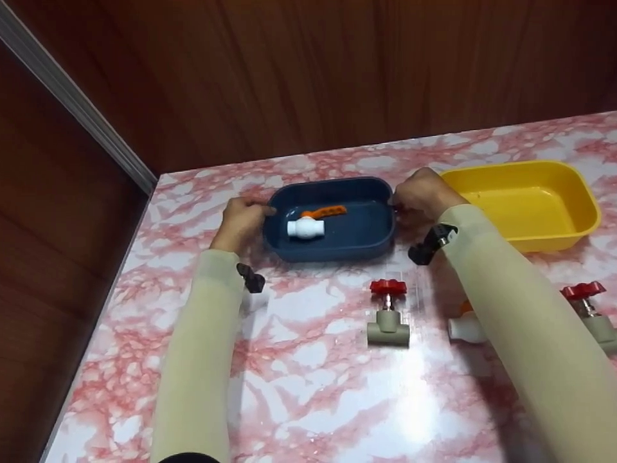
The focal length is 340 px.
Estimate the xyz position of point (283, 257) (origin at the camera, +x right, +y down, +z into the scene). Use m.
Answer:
(-0.049, 0.051, 0.668)

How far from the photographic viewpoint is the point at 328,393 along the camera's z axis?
1.686ft

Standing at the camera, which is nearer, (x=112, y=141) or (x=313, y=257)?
(x=313, y=257)

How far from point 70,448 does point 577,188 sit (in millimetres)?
938

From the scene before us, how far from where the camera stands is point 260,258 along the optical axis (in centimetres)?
69.2

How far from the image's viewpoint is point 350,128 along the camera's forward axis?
77.7 centimetres

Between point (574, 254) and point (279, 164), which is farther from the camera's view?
point (279, 164)

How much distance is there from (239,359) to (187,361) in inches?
6.87

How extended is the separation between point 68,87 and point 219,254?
1.679 feet

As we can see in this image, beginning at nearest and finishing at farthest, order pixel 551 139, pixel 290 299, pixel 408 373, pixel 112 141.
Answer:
pixel 408 373
pixel 290 299
pixel 551 139
pixel 112 141

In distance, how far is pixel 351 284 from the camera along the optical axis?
60.8cm

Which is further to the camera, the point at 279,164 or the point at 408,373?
the point at 279,164

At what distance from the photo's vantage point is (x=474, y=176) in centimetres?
60.9

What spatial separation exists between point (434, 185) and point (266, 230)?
0.338 metres

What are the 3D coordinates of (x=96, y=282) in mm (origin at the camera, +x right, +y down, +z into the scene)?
(-484, 117, 786)

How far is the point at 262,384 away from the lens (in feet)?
1.788

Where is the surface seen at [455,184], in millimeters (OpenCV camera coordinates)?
(273, -88, 624)

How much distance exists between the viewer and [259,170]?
2.758 feet

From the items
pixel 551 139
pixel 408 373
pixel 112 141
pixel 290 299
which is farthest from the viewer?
pixel 112 141

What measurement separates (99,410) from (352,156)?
699mm

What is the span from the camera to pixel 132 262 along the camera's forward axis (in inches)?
30.13

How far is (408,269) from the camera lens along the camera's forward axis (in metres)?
0.596

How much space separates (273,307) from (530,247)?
45.8 cm
